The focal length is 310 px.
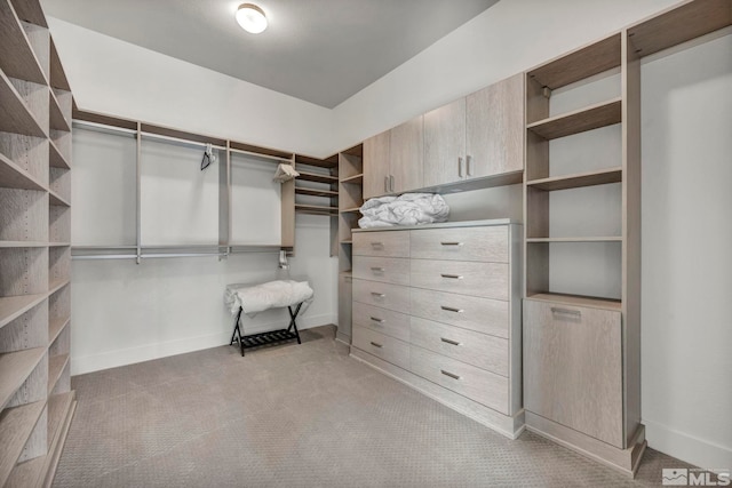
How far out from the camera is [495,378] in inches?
70.4

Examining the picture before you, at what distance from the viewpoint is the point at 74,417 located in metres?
1.87

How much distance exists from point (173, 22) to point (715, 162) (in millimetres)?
3647

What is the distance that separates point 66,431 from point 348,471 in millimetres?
1608

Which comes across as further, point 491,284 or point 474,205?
point 474,205

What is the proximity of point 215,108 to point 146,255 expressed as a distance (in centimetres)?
165

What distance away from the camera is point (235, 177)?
323cm

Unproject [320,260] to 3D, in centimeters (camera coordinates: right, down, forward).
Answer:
(-58, 20, 390)

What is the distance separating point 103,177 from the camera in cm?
258

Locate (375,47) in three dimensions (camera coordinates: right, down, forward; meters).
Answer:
(0.09, -1.81, 2.81)

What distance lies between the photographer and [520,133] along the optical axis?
1811 mm

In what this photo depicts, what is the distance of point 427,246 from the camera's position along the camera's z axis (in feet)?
7.16

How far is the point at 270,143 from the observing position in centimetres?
354

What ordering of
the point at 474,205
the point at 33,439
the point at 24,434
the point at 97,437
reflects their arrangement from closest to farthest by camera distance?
the point at 24,434 < the point at 33,439 < the point at 97,437 < the point at 474,205

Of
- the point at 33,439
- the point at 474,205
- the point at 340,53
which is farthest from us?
the point at 340,53

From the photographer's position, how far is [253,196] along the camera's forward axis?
335 cm

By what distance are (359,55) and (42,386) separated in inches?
126

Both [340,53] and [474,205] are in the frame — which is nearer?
[474,205]

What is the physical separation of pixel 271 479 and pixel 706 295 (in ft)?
7.36

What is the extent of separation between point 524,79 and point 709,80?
81 centimetres

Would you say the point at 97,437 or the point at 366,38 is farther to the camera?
the point at 366,38

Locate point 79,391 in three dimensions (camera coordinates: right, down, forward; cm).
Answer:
(-207, 107, 221)

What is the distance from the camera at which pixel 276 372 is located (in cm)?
256
